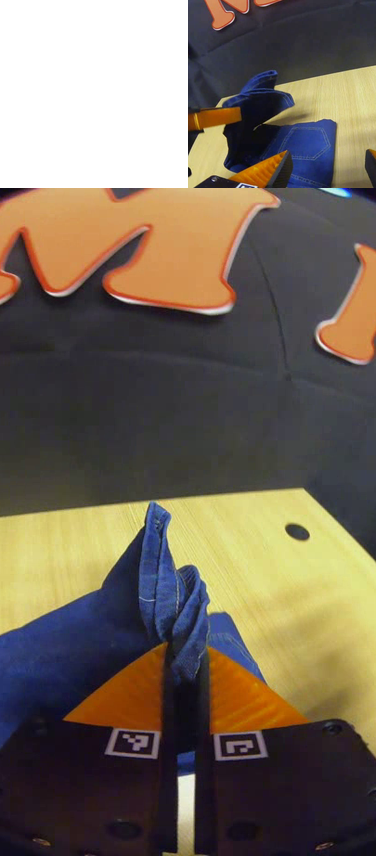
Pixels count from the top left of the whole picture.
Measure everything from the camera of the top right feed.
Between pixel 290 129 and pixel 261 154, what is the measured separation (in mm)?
121

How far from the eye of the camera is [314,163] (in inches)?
11.42

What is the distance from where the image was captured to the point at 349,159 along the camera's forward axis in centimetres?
27.2

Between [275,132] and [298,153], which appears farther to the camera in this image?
[275,132]

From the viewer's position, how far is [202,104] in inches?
35.35

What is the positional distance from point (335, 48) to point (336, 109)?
0.841 feet

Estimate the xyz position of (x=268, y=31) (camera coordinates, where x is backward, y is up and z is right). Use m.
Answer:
(-0.472, 0.248, -0.062)

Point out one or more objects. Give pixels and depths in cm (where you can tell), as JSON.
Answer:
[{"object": "blue jeans", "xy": [305, 143], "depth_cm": 34.8}, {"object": "cuffs", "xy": [262, 96]}]

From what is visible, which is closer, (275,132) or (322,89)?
(275,132)

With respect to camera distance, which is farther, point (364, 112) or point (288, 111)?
point (288, 111)

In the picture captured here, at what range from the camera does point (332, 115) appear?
40.9 centimetres

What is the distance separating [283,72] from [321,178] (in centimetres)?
49.4

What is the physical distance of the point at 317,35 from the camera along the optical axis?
44.8cm

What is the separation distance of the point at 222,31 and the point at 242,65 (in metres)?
0.21

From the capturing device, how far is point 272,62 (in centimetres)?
59.6

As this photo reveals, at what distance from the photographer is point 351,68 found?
21.24 inches

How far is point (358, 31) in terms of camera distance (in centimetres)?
39.4

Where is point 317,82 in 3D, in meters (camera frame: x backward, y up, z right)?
(-0.582, 0.053, 0.148)
